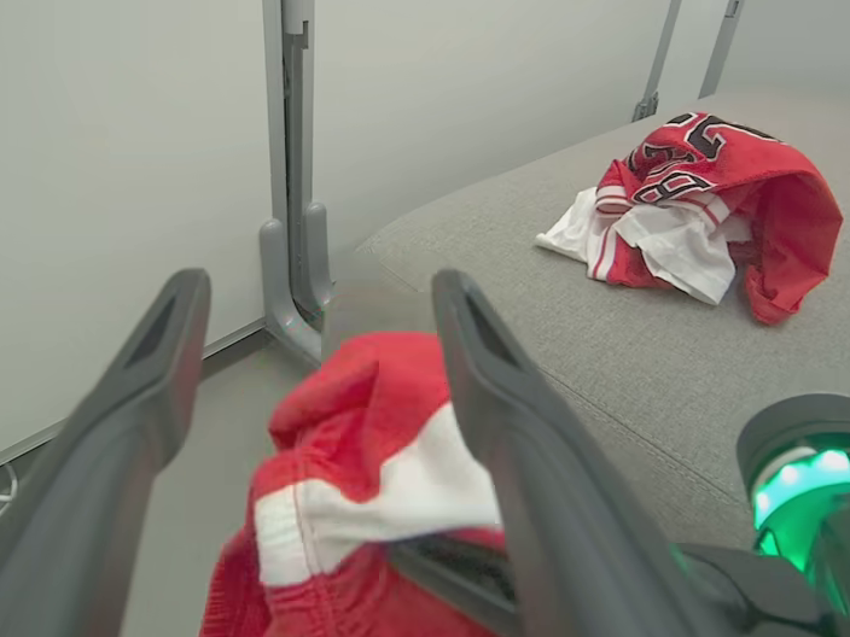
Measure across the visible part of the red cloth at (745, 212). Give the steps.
Real span ≈ 16.3 cm
Edge pixels: (642, 142), (828, 269)
Span in pixels = sqrt((828 - 642)^2 + (269 - 142)^2) = 225 px
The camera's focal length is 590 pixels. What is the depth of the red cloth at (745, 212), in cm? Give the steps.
Distance from the camera = focal length * real span / span in pixels = 590 * 16.3 / 225 = 42.7 cm
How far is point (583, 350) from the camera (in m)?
0.436
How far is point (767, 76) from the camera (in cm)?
125.0
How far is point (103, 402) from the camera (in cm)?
7.8
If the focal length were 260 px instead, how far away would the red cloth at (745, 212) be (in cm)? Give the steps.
Distance from the camera = focal length * real span / span in pixels = 260 * 16.3 / 225 = 18.8 cm
